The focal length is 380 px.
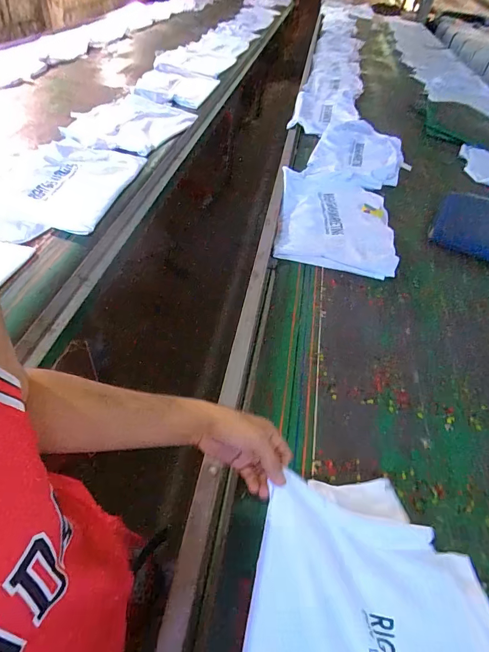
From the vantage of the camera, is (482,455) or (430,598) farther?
(482,455)

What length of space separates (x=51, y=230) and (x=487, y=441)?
1095 mm

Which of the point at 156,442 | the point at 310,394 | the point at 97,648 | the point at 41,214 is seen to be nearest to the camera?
the point at 97,648

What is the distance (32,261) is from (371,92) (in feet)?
6.73

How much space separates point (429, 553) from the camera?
1.774ft

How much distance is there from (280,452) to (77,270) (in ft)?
2.23

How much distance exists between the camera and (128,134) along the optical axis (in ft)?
4.78

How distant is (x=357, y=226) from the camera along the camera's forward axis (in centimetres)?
115.9

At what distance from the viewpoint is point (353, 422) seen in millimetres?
708

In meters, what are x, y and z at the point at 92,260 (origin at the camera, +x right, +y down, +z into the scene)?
(-0.380, -0.164, 0.937)

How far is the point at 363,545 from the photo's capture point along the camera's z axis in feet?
1.65

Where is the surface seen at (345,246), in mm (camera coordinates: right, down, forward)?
(286, -225, 1060)

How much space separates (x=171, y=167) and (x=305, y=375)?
0.99 metres

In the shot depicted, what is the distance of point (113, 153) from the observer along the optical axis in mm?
1256

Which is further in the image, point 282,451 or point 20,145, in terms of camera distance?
point 20,145

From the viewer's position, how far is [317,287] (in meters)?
0.95

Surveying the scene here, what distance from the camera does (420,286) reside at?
96.8 cm

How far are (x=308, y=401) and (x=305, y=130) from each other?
1.40 metres

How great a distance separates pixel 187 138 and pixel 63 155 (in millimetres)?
523

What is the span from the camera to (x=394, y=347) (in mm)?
835

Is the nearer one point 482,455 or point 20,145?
point 482,455

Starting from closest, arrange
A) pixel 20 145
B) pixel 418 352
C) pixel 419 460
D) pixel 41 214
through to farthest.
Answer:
pixel 419 460, pixel 418 352, pixel 41 214, pixel 20 145

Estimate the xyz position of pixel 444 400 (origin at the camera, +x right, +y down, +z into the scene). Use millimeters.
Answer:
(403, 151, 755)
